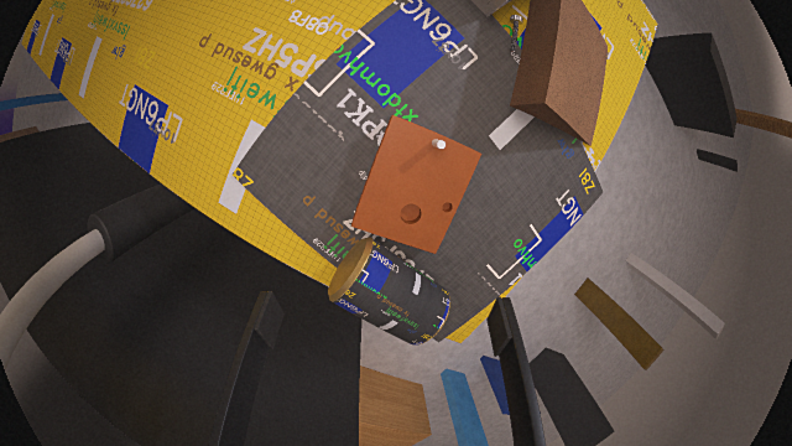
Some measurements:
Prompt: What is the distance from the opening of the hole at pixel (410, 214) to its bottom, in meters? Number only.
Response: 0.009

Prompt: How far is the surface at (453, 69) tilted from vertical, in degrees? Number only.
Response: 90

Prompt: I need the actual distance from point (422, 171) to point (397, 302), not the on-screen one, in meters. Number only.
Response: 0.120

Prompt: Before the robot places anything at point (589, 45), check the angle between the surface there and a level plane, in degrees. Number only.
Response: 26

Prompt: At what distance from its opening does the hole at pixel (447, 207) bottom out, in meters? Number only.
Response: 0.008

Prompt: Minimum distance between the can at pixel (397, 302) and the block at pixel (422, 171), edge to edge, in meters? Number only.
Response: 0.005

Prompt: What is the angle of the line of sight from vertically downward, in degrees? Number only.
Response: 21

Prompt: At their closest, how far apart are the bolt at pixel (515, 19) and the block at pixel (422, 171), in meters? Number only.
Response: 0.119

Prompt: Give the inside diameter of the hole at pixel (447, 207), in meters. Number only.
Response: 0.010

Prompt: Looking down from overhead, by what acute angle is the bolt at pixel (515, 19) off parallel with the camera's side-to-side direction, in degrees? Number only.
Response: 81

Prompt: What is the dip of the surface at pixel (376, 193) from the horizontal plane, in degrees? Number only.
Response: 0

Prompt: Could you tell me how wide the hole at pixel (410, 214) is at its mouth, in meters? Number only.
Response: 0.020

